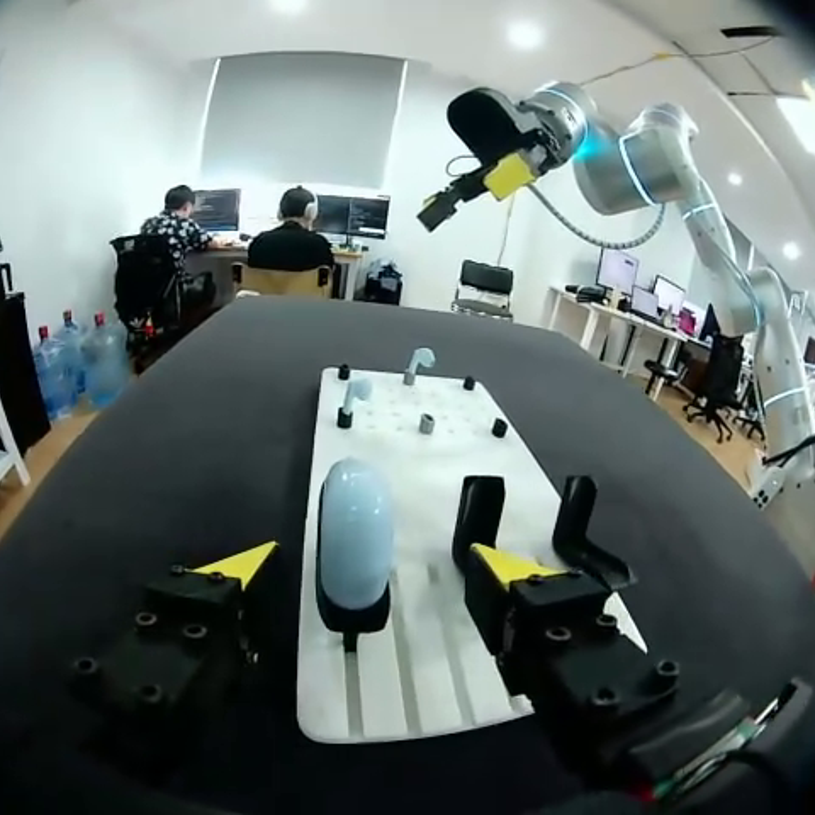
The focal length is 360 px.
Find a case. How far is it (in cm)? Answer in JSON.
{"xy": [354, 532], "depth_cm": 10.5}
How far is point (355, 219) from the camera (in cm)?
235.3
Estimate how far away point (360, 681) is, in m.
0.104
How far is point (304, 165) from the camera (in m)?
2.220
